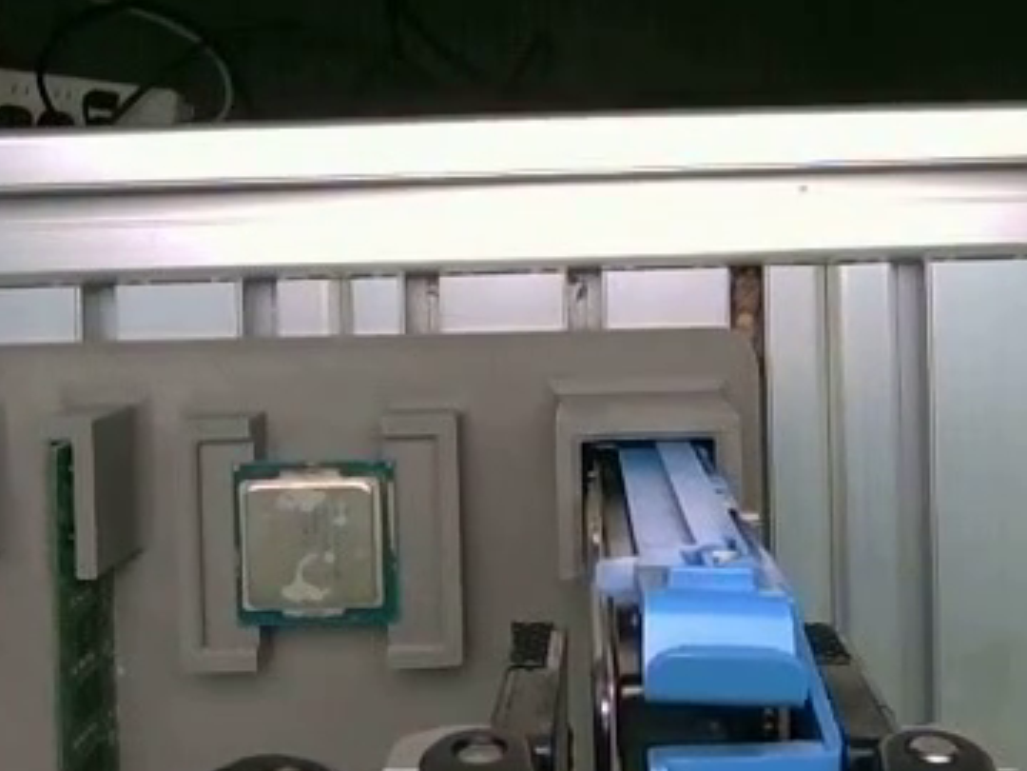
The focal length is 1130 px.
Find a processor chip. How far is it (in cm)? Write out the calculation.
Pixel: (315, 541)
Opposite edges: (315, 464), (315, 623)
Apparent size = 623 − 464 = 159 px
Physical size ≈ 3.7 cm
Distance = focal length × physical size ÷ apparent size = 1130 × 3.7 ÷ 159 = 26.3 cm
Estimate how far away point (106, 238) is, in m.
0.276
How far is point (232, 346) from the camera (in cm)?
26.9
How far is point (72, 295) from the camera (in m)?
0.275
